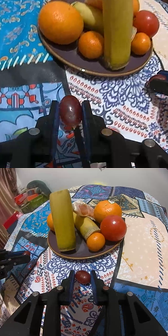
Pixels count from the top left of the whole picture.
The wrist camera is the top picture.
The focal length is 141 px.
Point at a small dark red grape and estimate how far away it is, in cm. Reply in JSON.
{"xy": [70, 110], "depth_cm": 11.9}
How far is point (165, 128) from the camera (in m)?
0.14
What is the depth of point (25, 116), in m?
0.14
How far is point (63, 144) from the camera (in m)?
0.13
